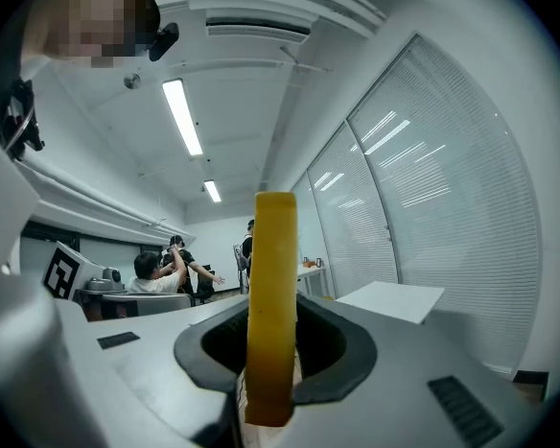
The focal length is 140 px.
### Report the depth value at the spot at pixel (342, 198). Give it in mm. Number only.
1632

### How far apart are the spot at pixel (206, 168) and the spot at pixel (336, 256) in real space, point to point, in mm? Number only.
3431

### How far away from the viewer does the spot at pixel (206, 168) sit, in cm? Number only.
323.8

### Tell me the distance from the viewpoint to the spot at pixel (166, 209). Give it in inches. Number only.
135.4

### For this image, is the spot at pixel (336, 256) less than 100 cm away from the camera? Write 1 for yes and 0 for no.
0

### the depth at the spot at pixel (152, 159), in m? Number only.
2.287

